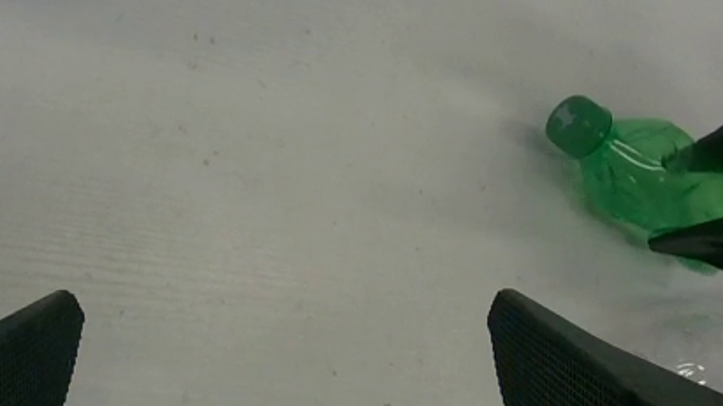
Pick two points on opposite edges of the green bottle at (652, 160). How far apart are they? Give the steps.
Actual span: about 6.2 cm
Endpoints: (608, 216), (679, 128)
Apparent span = sqrt((679 - 608)^2 + (216 - 128)^2) = 113 px
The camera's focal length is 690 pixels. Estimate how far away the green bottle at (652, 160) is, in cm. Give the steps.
Distance = focal length * actual span / apparent span = 690 * 6.2 / 113 = 37.9 cm
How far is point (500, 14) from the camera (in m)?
0.408
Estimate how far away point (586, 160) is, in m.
0.383
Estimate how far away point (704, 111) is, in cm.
49.6
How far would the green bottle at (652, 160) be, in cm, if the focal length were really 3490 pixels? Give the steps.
Distance = focal length * actual span / apparent span = 3490 * 6.2 / 113 = 191.5 cm
